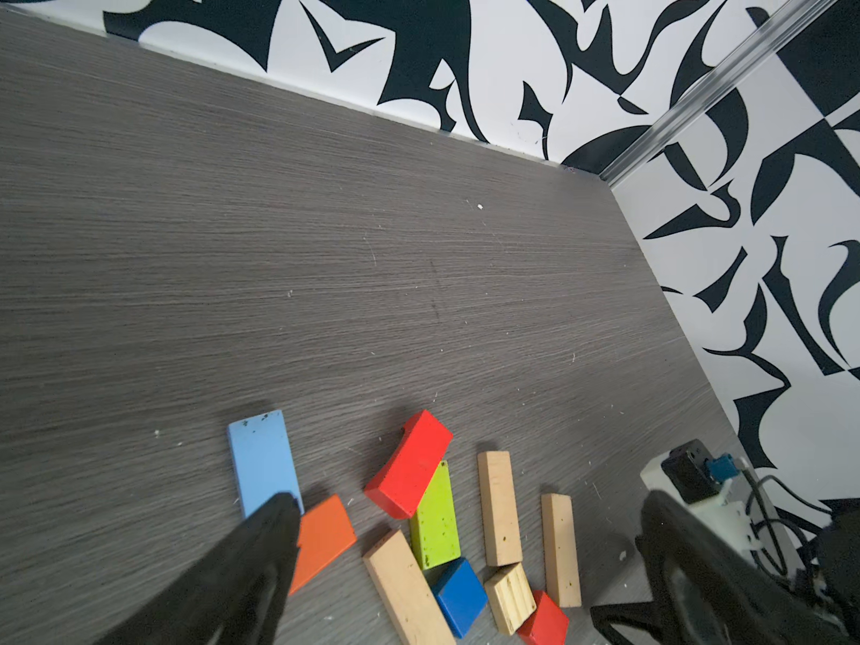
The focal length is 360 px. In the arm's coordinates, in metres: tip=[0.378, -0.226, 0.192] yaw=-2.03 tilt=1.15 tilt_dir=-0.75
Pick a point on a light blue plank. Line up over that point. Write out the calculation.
Light blue plank: at (263, 461)
Where the gripper would land: (309, 547)
Offset right in the image ≈ -0.036 m
Offset up in the image ≈ 0.039 m
Image right, in the arm's axes = (cos(yaw), sin(yaw)) = (cos(-2.03), sin(-2.03)) = (-0.443, -0.896)
Image up, in the arm's axes = (-sin(yaw), cos(yaw)) = (0.896, -0.443)
Move = offset right * image right + offset up * image up = -0.036 * (-0.443, -0.896) + 0.039 * (0.896, -0.443) = (0.051, 0.015) m
Goal = tip + move = (0.378, -0.226) + (0.051, 0.015) = (0.429, -0.211) m
Distance to move = sqrt(0.051^2 + 0.015^2) = 0.053 m
Lined up already (within 0.02 m)? 0.053 >= 0.02, so no
